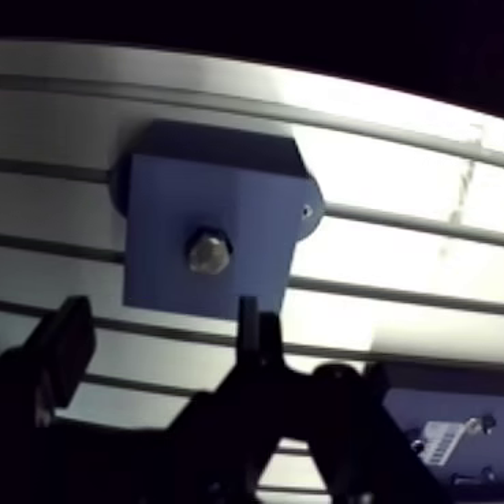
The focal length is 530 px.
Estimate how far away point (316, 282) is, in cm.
32.2
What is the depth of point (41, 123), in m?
0.268
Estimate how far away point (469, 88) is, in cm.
101.0
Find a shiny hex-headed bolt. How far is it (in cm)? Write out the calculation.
Pixel: (209, 246)
Opposite edges: (187, 253), (231, 253)
Span in pixels = 231 − 187 = 44 px
Real span ≈ 1.8 cm
Depth = focal length × real span ÷ span in pixels = 530 × 1.8 ÷ 44 = 21.7 cm
